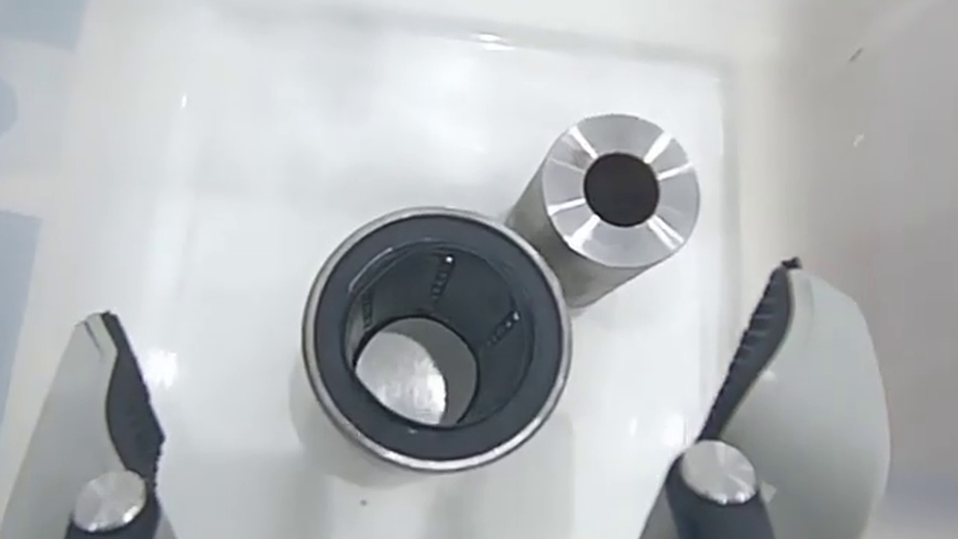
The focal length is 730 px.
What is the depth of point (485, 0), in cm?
21.6
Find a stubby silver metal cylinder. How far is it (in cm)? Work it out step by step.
Location: (612, 195)
Edges: (559, 137), (654, 265)
Size in pixels = √((654 − 559)² + (265 − 137)²) = 159 px
Real size ≈ 3.7 cm
Distance from the camera = focal length × real size ÷ size in pixels = 730 × 3.7 ÷ 159 = 17.0 cm
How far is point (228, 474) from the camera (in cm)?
19.7
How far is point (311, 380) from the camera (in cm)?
13.5
